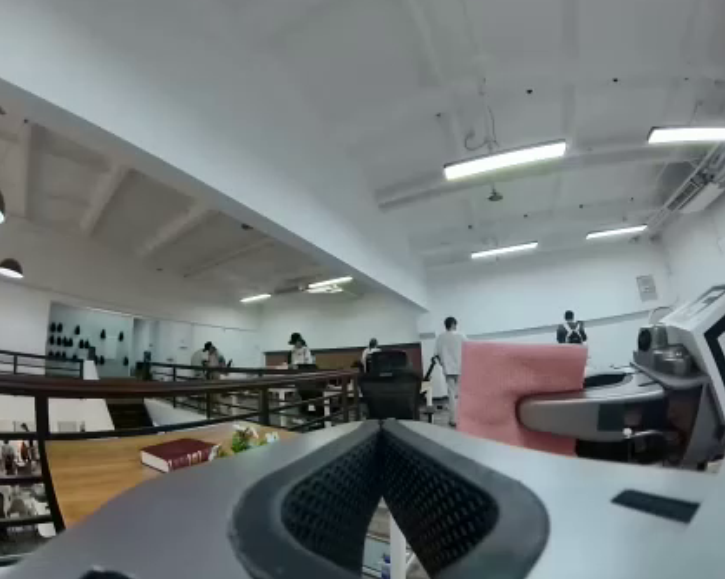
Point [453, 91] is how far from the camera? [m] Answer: 2.16 metres
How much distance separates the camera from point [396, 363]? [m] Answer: 1.86 metres
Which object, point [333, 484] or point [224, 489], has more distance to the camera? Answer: point [333, 484]
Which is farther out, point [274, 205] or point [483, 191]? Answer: point [483, 191]
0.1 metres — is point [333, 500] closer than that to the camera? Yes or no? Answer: yes
